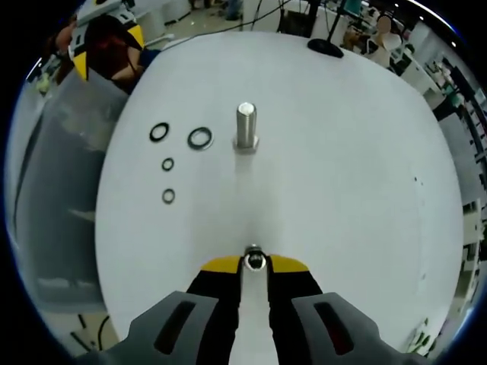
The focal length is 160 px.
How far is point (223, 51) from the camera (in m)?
0.271
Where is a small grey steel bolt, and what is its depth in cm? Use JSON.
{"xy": [246, 141], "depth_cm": 17.5}
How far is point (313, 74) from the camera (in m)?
0.254
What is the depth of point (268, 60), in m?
0.261
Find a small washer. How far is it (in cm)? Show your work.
Position in the image: (198, 147)
Edge pixels: (188, 145), (212, 133)
Size in pixels = sqrt((212 - 188)**2 + (145 - 133)**2) = 27 px
Real size ~ 3.4 cm
Depth = focal length * real size / size in pixels = 160 * 3.4 / 27 = 20.1 cm
